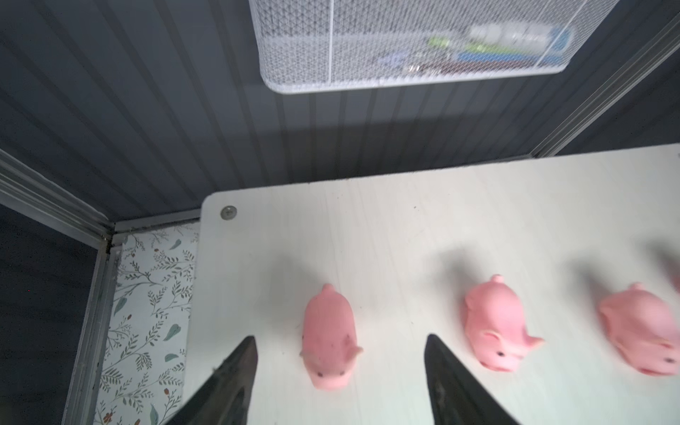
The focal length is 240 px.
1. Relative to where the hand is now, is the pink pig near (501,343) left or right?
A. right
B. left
A
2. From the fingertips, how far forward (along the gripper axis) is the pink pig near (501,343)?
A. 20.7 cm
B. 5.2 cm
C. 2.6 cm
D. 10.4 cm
C
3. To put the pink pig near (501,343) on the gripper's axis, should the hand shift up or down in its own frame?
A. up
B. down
B
